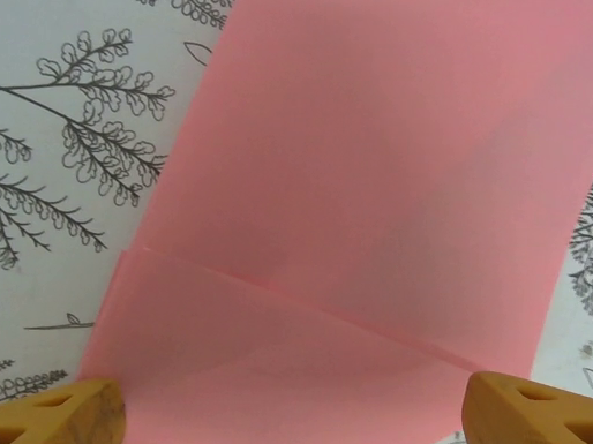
Query: Compared with the point at x=139, y=197, is the point at x=561, y=439 closer to the camera?
A) No
B) Yes
Result: B
Query: What's the depth of the point at x=445, y=383 in this frame?
A) 21 centimeters
B) 11 centimeters
Result: B
Query: At what distance from the camera does the point at x=31, y=254 appear?
A) 16 centimeters
B) 56 centimeters
C) 30 centimeters
D) 9 centimeters
Result: D
Query: What's the range from the camera to the paper at x=380, y=181?
A) 10 centimeters
B) 77 centimeters
C) 20 centimeters
D) 40 centimeters
Result: A
Query: The point at x=240, y=114 is less than 20 centimeters from camera, true?
A) No
B) Yes
Result: B
Query: What's the depth to the point at x=84, y=138?
A) 4 centimeters
B) 9 centimeters
Result: B
Query: How far are the paper at x=380, y=181 and the point at x=240, y=114 from each other?
A) 3 centimeters
B) 2 centimeters
Result: A
